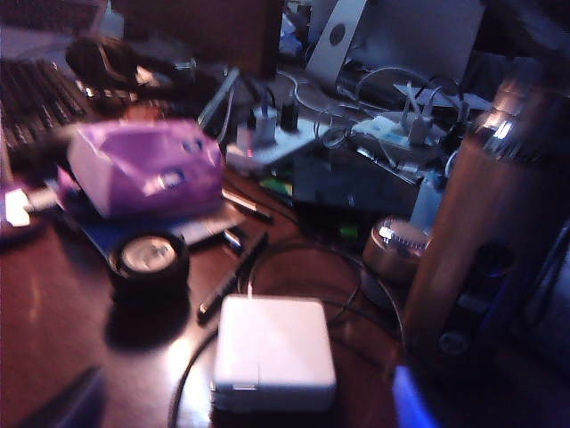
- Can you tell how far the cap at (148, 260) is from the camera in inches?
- around 13.1 inches
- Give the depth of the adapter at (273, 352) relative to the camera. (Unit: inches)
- around 10.9 inches
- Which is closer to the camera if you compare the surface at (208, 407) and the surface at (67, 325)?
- the surface at (208, 407)
